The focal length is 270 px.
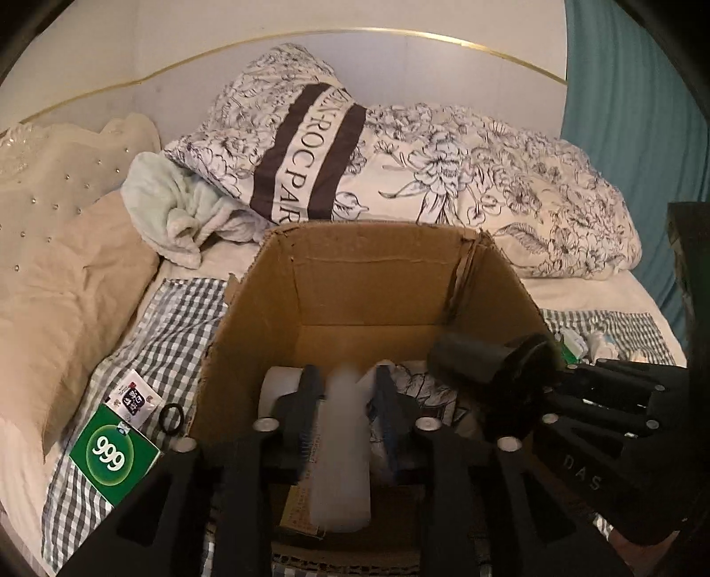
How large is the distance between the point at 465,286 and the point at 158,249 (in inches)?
20.26

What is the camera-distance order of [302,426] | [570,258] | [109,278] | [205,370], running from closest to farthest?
[302,426] < [205,370] < [109,278] < [570,258]

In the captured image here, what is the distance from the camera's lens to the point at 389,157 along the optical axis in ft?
1.22

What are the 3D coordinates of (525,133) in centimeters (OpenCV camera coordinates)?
(49.5, -46.9, 51.6)

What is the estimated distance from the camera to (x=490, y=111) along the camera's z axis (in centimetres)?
78.6

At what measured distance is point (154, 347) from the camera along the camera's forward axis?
12.44 inches

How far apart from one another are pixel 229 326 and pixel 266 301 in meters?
0.07

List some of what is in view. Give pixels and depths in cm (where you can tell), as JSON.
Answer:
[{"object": "white roll", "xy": [280, 386], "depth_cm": 20.6}, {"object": "translucent white bottle", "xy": [344, 448]}, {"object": "small sachet", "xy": [133, 395], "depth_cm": 25.2}, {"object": "black ring", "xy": [171, 417]}, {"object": "open cardboard box", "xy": [368, 284], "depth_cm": 30.8}]

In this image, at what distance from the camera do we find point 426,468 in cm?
6.6

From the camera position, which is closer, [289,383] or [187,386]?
[289,383]

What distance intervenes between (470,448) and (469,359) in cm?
5.0

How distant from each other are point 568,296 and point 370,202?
43.1 centimetres

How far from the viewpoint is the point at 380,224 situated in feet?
0.85

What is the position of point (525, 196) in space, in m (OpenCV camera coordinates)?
(0.333, -0.200, 0.396)

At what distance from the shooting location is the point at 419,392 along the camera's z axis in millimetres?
232

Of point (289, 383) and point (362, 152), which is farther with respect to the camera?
point (362, 152)

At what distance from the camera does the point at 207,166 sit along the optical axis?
383 millimetres

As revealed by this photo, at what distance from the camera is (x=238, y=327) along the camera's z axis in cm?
18.6
